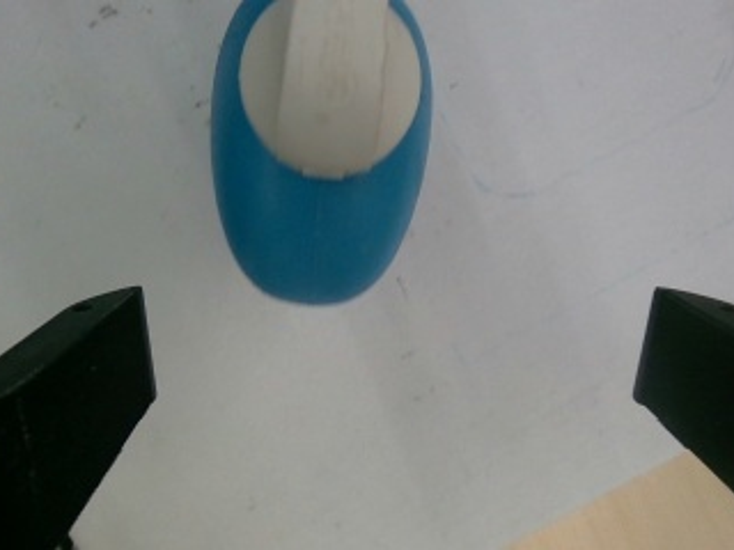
the surface at [37, 436] depth from viewpoint - 6.3 cm
distance between the surface at [689, 124] and the surface at [542, 358] - 16.3 cm
the surface at [521, 76] depth estimate - 28.4 cm
depth to the surface at [689, 124] - 30.1 cm
the surface at [705, 69] → the surface at [719, 250] length - 10.8 cm
the surface at [719, 250] depth from viewpoint - 31.3 cm
depth of the surface at [551, 85] - 28.7 cm
